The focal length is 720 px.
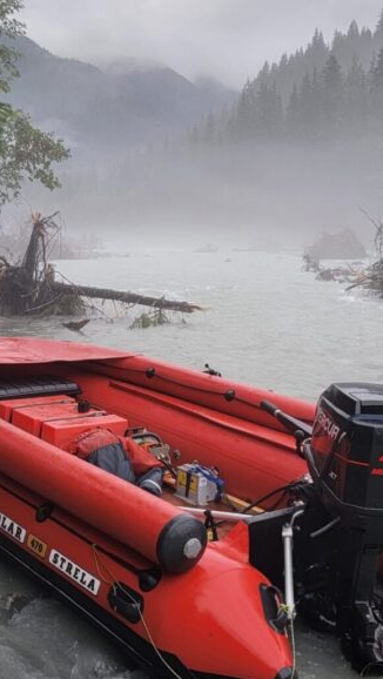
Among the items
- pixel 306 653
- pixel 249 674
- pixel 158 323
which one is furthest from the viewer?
pixel 158 323

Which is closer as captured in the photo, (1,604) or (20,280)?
(1,604)

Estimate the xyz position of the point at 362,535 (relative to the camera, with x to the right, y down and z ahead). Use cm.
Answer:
(72, 82, 294)

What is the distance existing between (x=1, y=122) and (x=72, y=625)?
280cm

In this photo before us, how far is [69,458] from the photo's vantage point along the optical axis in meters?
3.36

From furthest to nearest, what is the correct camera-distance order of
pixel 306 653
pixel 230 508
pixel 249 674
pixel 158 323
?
pixel 158 323 → pixel 230 508 → pixel 306 653 → pixel 249 674

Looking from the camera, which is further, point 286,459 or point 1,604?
point 286,459

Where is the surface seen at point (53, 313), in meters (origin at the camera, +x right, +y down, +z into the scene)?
(-2.67, -0.47, 14.07)

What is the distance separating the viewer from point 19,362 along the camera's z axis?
17.0ft

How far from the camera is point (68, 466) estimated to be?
3285 mm

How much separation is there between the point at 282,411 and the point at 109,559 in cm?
168

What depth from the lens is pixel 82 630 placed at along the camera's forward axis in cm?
325

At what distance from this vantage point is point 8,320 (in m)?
13.6

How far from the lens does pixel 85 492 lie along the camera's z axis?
313cm

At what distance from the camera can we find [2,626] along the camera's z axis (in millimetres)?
3247

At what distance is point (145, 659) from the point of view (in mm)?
2829

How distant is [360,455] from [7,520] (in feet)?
6.06

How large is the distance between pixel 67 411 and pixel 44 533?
4.69 ft

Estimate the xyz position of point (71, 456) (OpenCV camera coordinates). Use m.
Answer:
(-0.58, 0.56, 3.40)

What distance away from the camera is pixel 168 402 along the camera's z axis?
200 inches

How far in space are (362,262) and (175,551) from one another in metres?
36.2

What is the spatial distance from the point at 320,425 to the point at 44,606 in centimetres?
163

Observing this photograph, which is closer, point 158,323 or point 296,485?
point 296,485
